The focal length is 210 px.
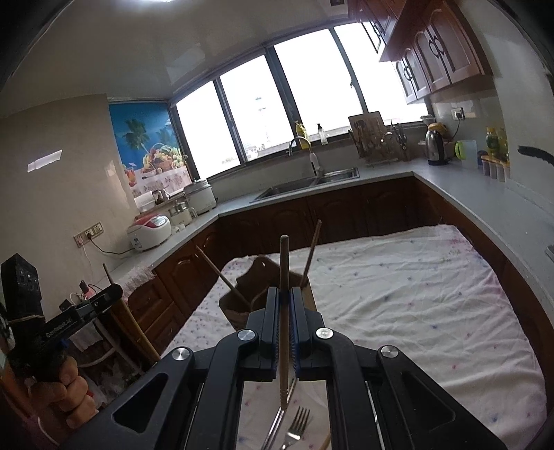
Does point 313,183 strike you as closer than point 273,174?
Yes

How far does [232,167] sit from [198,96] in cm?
97.1

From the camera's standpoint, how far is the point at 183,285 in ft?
3.871

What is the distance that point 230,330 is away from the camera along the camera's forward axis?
0.454 meters

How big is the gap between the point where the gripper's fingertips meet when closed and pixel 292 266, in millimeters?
503

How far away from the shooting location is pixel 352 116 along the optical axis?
54.40 inches

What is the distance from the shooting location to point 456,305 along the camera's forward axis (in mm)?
285

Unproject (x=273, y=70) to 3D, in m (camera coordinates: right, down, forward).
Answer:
(-0.076, -1.594, 1.584)

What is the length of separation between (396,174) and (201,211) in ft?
5.196

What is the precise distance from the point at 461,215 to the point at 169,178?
2.345 meters

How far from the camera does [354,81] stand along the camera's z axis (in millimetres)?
1444

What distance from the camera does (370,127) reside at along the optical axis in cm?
133.6

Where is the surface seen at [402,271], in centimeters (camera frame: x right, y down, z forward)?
(28.8, 8.1, 44.2)

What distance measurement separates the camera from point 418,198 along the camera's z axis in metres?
1.074

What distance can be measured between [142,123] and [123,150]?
1.384ft

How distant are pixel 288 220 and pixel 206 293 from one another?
2.456ft

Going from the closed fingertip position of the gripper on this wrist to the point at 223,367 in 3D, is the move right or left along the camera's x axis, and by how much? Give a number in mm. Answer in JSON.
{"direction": "left", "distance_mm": 19}

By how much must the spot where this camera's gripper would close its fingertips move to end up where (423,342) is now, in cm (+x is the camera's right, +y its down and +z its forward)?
(23.5, 13.8, 13.2)

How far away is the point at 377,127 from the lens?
4.343 ft

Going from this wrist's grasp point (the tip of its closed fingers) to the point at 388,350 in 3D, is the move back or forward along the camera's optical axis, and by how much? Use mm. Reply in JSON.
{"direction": "back", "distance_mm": 70}

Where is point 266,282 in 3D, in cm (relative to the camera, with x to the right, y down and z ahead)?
(-2.5, 7.7, 35.3)

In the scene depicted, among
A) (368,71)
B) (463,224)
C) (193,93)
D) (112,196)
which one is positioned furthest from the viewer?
(193,93)

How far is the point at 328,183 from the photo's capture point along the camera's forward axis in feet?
4.319

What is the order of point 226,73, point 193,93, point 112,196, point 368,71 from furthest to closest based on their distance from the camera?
1. point 193,93
2. point 226,73
3. point 368,71
4. point 112,196

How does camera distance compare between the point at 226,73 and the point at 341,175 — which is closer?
the point at 341,175

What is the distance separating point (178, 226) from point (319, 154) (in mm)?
1297

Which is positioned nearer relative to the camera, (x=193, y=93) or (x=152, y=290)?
(x=152, y=290)
